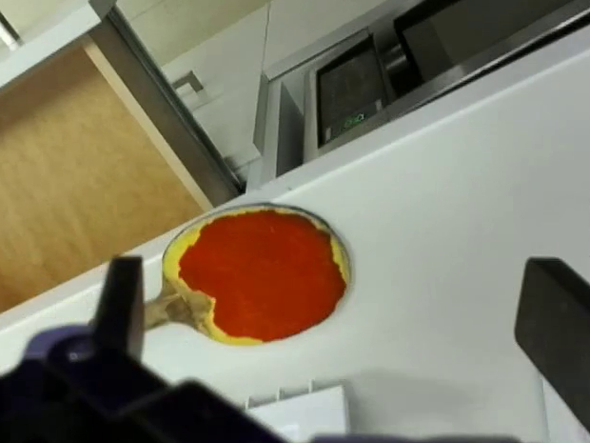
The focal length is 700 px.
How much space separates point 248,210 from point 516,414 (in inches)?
14.17

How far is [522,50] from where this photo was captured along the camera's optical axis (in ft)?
2.156

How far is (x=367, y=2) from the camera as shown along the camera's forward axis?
1092mm

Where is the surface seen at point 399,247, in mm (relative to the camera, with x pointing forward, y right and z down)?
(630, 89, 22)

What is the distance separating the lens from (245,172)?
2.584 feet

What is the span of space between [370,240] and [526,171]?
0.446 feet

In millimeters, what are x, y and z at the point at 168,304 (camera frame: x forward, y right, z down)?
(649, -119, 78)

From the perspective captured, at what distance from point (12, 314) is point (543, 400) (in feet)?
1.781

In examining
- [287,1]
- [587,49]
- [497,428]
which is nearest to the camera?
[587,49]

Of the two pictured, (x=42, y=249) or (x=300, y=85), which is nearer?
(x=42, y=249)

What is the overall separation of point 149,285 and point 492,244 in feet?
1.010

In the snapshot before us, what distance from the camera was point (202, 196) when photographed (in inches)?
27.14

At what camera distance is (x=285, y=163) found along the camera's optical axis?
30.58 inches

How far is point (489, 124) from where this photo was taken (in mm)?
566

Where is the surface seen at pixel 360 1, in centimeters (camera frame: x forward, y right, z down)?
(111.0, 9.9, -34.4)

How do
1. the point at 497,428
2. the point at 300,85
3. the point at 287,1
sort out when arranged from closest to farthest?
the point at 497,428, the point at 300,85, the point at 287,1

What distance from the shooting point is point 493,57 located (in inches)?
26.27

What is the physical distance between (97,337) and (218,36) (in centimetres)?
137.0

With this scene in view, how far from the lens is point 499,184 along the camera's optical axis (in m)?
0.594

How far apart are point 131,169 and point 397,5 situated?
1.447ft

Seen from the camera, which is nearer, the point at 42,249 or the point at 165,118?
the point at 165,118

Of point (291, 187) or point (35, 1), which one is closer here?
point (291, 187)

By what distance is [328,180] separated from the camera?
1.951 ft
